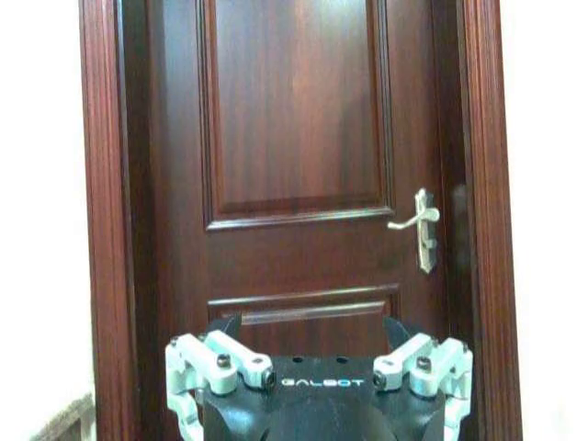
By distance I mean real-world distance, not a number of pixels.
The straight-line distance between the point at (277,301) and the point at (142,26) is 55.8 cm.
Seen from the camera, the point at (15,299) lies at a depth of 58.4 cm.
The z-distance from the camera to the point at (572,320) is 57.5 cm.
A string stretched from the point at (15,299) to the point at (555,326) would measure 105.6 cm.
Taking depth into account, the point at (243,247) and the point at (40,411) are 44.4 cm apart.
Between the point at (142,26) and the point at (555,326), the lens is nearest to the point at (555,326).
